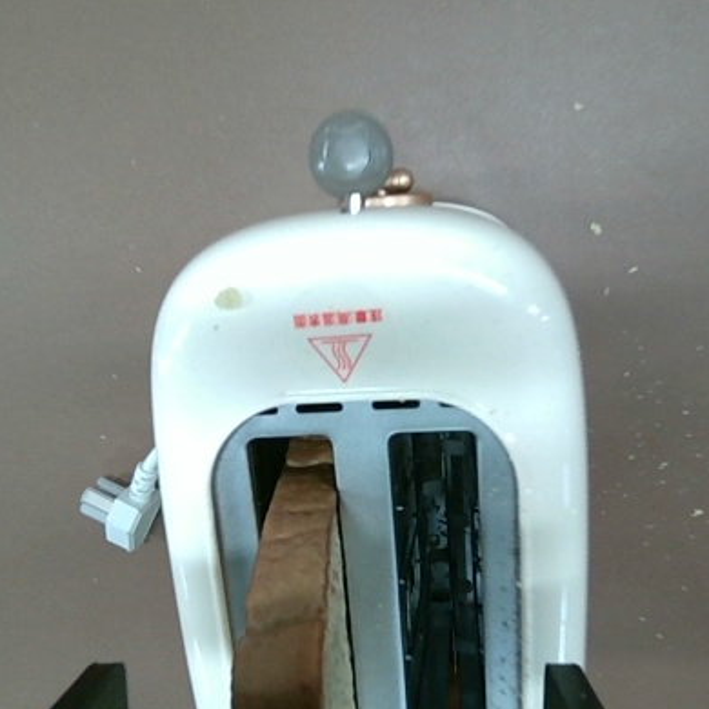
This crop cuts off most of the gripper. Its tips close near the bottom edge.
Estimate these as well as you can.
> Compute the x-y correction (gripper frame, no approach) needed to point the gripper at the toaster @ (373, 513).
0.008 m right, 0.027 m up
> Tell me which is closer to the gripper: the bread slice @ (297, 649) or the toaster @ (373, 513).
bread slice
